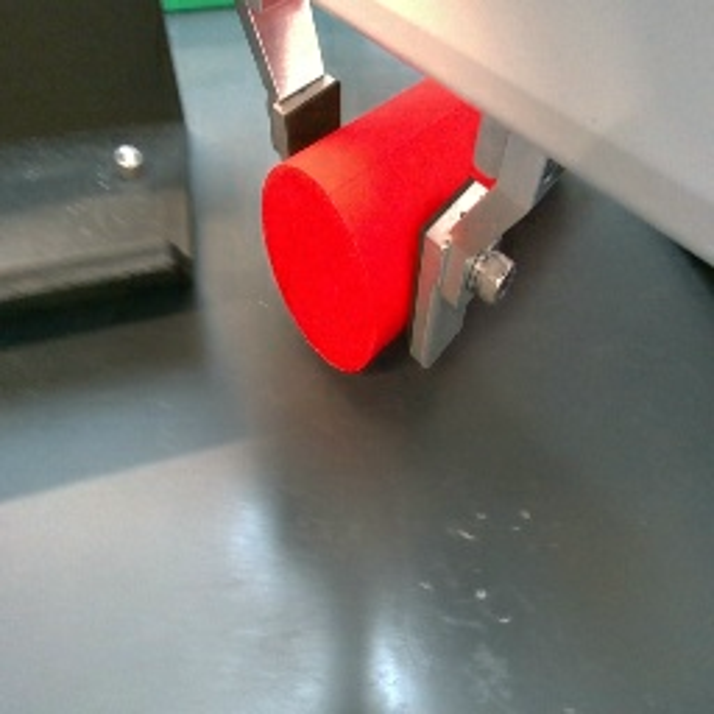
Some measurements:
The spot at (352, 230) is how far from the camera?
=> Close to 11.7 centimetres.
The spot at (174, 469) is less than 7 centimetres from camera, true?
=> no
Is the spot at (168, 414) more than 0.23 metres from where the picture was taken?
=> no
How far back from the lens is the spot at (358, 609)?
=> Approximately 11.7 centimetres.
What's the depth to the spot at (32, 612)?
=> Looks like 11.2 centimetres.
